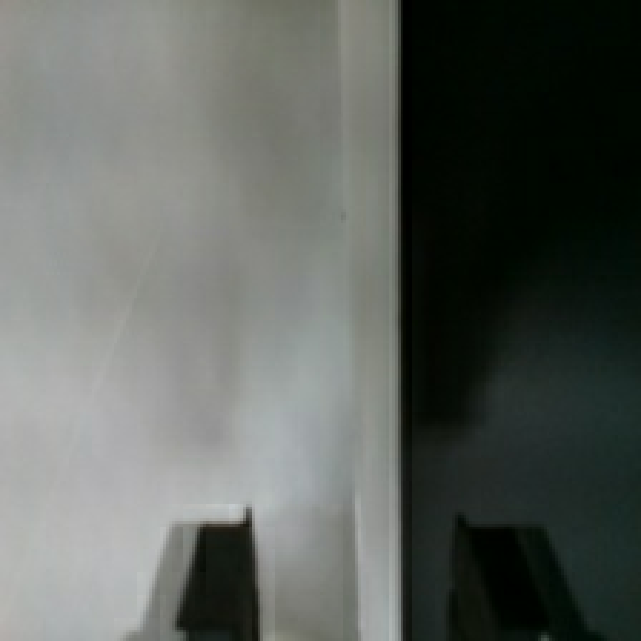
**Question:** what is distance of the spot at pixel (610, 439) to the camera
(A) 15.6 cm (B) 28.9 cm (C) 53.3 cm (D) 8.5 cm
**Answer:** D

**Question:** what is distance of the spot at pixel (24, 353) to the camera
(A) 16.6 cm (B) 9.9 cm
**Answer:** B

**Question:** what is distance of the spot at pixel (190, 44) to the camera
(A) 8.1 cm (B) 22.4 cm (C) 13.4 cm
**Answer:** A

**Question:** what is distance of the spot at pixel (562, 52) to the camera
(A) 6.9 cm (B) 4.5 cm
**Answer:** A

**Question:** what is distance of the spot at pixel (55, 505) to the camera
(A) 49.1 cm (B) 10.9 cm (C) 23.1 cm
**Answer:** B

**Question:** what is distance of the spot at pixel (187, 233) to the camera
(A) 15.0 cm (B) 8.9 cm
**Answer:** B

